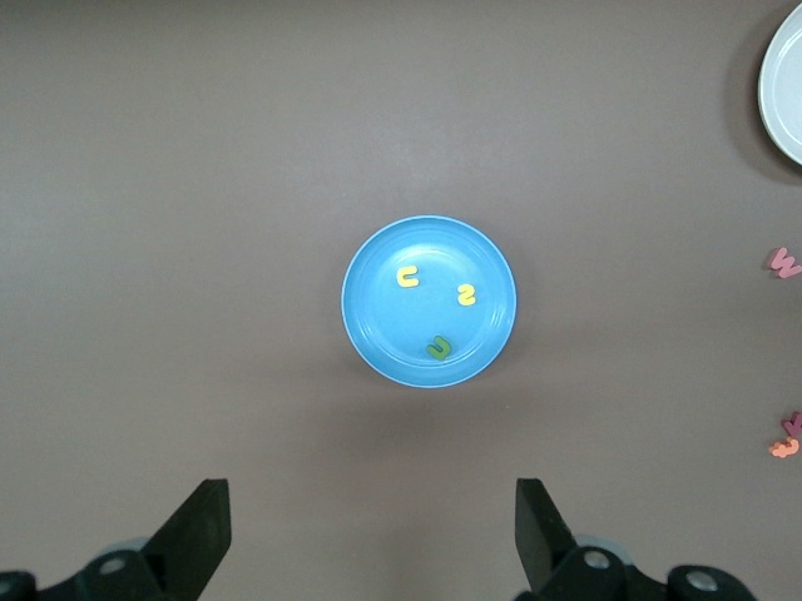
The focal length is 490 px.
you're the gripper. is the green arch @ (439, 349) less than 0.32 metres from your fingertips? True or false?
False.

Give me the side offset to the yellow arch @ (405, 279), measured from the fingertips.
Compared with the fingertips, the yellow arch @ (405, 279) sits off to the side by 0.010 metres right.

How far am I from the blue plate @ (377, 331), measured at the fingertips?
The blue plate @ (377, 331) is located 0.410 metres from the end effector's fingertips.

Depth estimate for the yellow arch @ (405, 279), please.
The camera is separated from the yellow arch @ (405, 279) by 0.566 metres.

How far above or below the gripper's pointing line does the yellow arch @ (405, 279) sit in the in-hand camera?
In the gripper frame, the vertical correction needed to align with the yellow arch @ (405, 279) is 0.057 metres up.

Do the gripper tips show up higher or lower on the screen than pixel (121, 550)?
In the photo, the gripper tips appear higher than pixel (121, 550).

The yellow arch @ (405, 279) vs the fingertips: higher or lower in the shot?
The yellow arch @ (405, 279) is higher in the shot.

